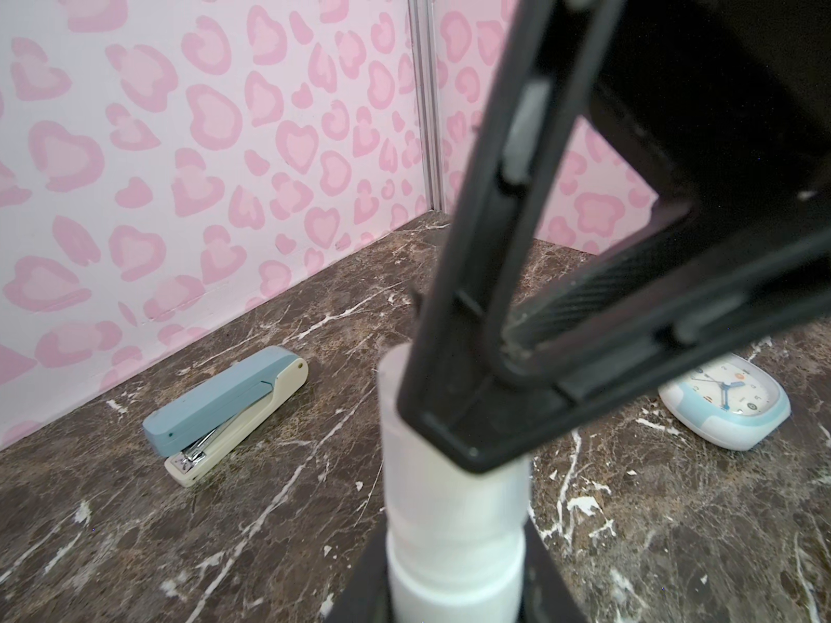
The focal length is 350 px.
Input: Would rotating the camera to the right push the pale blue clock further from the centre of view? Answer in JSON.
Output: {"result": "no"}
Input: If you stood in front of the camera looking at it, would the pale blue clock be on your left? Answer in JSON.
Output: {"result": "yes"}
